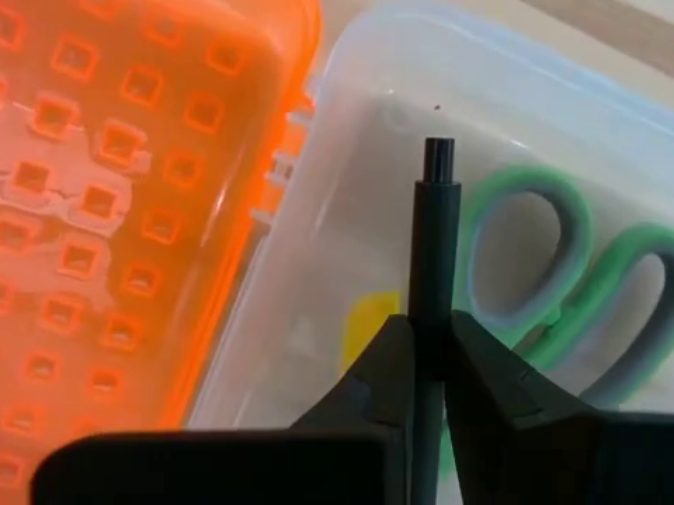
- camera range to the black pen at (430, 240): 9.5 cm
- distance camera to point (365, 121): 12.9 cm
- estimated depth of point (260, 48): 12.6 cm
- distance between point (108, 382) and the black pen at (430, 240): 10.5 cm
